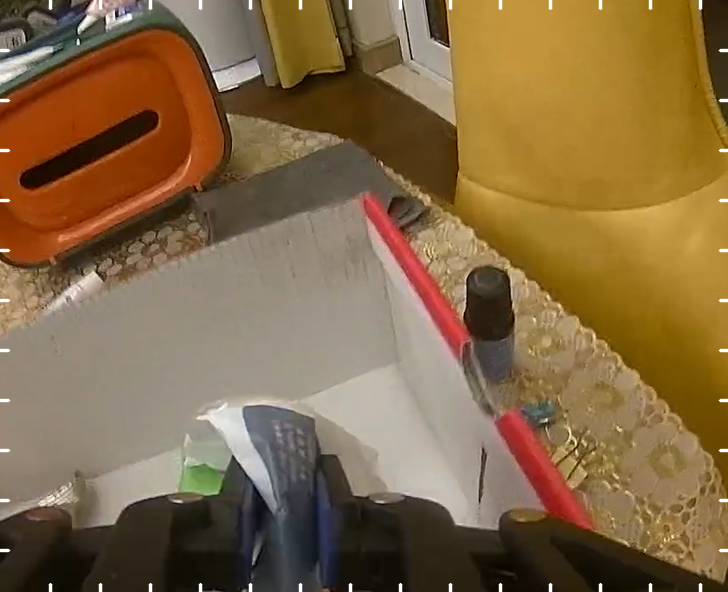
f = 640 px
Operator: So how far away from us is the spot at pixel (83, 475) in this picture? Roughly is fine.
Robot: I'd estimate 30 centimeters.
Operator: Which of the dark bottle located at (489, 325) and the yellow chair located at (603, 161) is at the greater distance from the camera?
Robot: That's the yellow chair.
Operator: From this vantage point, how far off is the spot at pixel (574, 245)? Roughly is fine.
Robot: 38 centimeters or so.
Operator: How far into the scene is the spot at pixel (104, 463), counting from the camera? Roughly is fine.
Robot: I'd estimate 30 centimeters.
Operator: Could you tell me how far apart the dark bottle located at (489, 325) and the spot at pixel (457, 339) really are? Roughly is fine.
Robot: roughly 9 centimeters
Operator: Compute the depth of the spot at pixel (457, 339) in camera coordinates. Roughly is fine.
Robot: Somewhere near 20 centimeters.
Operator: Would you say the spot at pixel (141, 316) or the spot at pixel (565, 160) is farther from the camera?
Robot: It would be the spot at pixel (565, 160).
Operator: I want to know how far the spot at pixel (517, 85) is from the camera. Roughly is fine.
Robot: It's 36 centimeters away.
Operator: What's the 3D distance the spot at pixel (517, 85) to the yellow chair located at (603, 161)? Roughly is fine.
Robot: Estimated: 7 centimeters.
